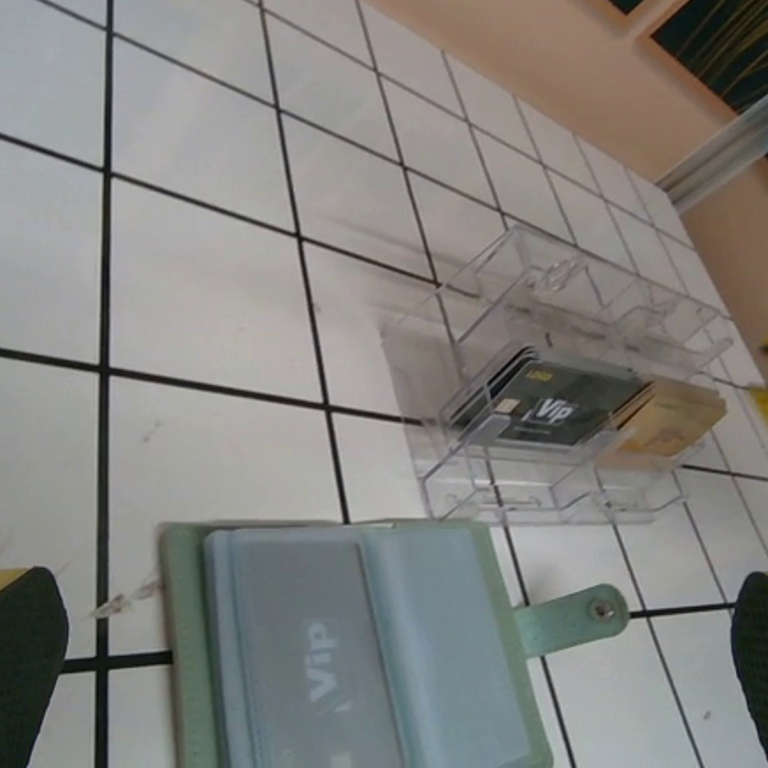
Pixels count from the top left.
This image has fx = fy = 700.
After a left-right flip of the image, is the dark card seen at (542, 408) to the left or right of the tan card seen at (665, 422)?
right

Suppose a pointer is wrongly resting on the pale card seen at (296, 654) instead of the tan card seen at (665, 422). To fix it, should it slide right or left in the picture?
right

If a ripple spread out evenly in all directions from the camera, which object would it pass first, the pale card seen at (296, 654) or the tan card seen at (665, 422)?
the pale card

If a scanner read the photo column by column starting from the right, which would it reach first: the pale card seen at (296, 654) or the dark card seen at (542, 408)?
the dark card

